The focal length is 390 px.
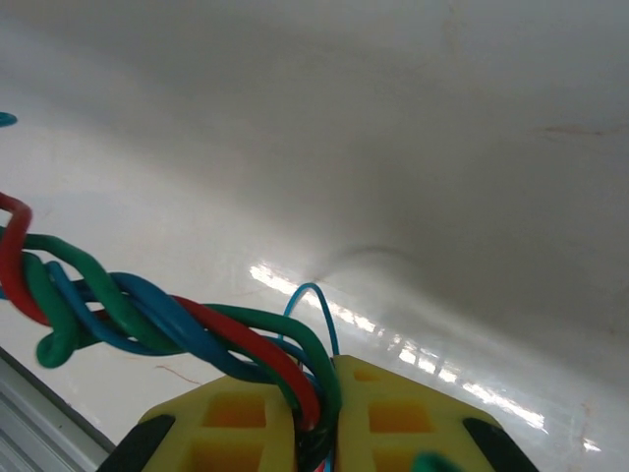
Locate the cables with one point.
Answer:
[167,324]

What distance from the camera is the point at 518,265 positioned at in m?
0.116

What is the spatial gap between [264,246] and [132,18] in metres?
0.117

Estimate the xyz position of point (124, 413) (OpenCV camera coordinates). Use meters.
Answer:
(-0.102, 0.096, 0.208)

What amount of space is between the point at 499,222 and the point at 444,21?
6.3cm

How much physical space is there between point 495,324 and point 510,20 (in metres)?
0.090

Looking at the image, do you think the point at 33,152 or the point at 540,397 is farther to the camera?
the point at 33,152

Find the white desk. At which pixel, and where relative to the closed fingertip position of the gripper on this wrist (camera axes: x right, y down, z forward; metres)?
(442, 147), offset (0.039, -0.061, 0.027)

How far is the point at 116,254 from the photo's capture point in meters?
0.193

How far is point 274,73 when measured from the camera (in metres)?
0.142

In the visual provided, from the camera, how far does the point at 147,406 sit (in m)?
0.199

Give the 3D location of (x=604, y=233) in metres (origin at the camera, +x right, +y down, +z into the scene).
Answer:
(0.081, -0.001, 0.105)

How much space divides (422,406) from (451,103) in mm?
89

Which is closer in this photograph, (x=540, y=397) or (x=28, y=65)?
(x=540, y=397)

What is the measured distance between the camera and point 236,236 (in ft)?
0.523

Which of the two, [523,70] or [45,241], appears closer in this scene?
[45,241]

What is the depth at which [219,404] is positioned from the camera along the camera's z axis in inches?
2.78

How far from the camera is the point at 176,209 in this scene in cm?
17.2

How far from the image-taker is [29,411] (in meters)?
0.251
